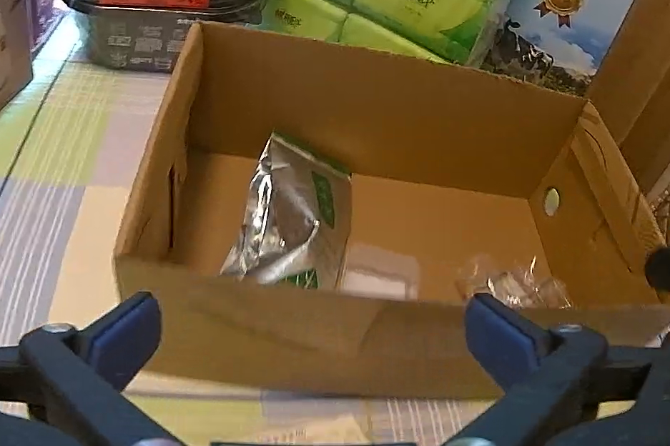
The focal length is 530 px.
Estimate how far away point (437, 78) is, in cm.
40.4
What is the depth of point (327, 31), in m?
0.547
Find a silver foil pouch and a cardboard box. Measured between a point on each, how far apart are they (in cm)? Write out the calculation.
Silver foil pouch: pixel (298, 210), depth ≈ 37.7 cm
Cardboard box: pixel (457, 156), depth ≈ 46.1 cm
Difference across the image ≈ 14.4 cm
Depth difference = 46.1 - 37.7 = 8.4 cm
Total distance = sqrt(difference across the image^2 + depth difference^2) = sqrt(14.4^2 + 8.4^2) = 16.7 cm
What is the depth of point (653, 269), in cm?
19.5
